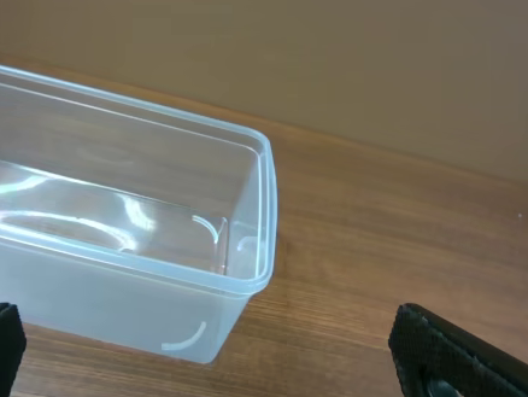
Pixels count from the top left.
the container at (34,191) offset left or right of the fingertips: 7 inches to the left.
jaw tips to the container at (34,191) forward along the approach axis: 10 inches.
